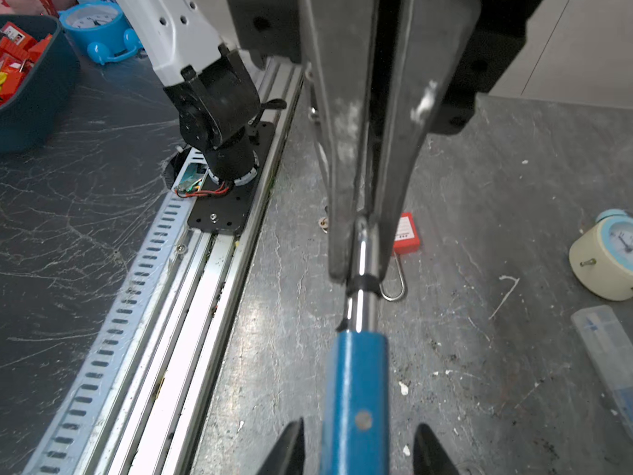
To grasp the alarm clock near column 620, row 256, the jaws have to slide right.
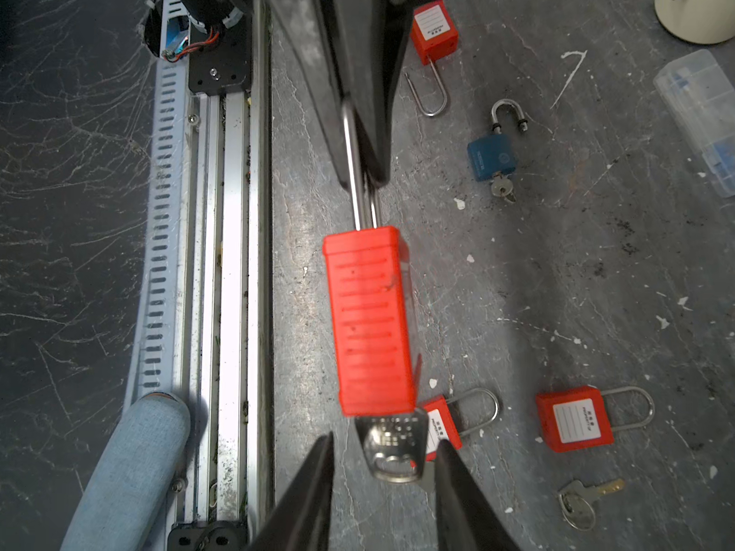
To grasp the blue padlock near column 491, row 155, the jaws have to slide right.
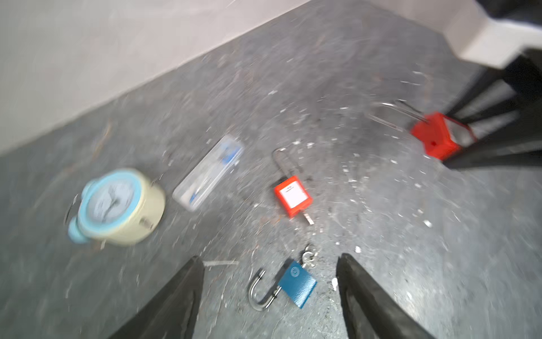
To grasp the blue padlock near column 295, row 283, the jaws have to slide right.
